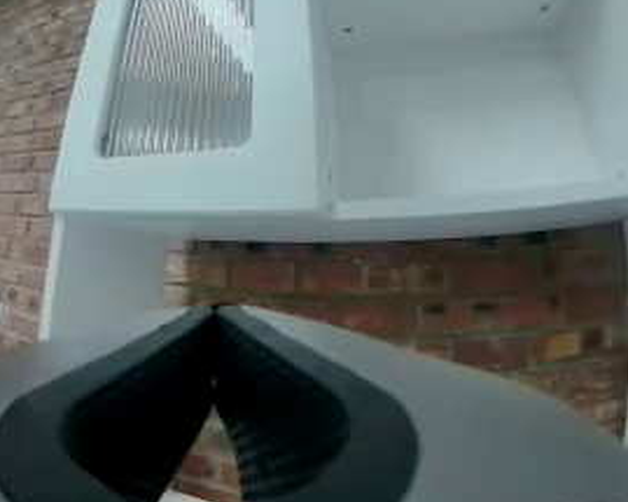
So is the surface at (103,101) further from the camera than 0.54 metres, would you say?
no
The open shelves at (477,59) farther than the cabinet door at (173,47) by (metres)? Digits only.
0.192
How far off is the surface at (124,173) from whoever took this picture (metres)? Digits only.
0.311
